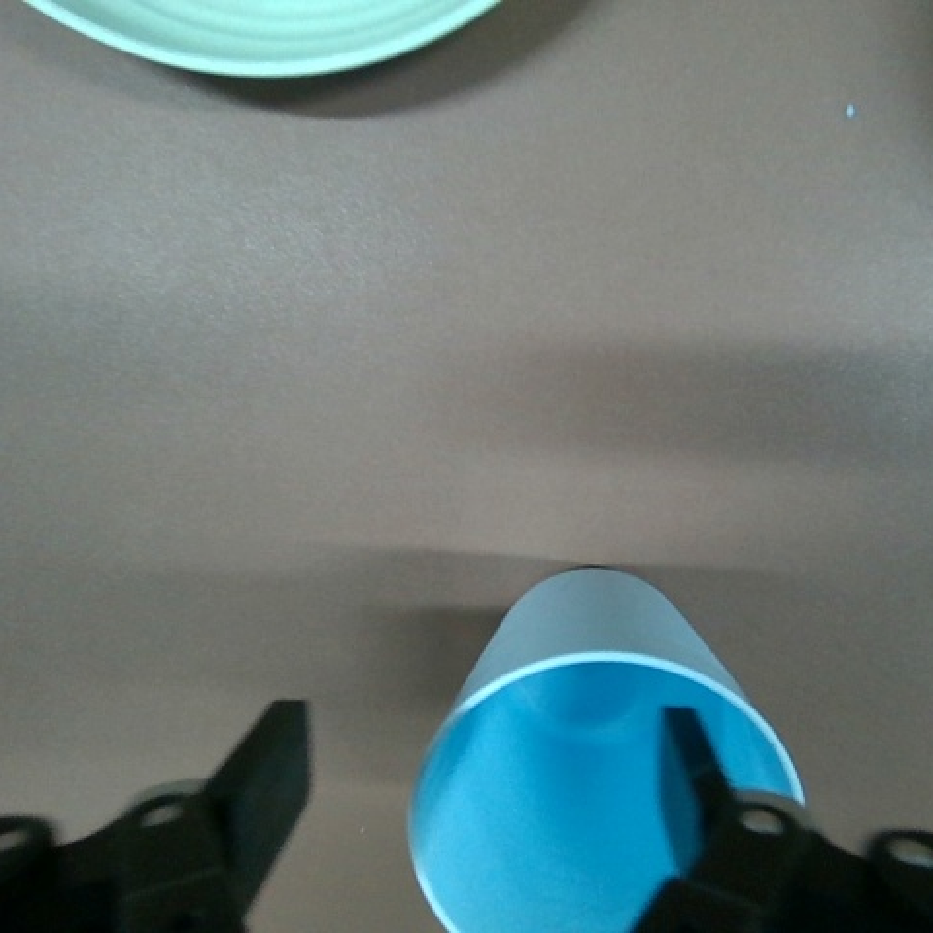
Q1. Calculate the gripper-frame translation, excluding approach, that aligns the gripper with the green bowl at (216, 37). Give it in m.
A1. 0.066 left; 0.167 up

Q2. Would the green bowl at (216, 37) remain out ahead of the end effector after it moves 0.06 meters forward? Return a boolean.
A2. False

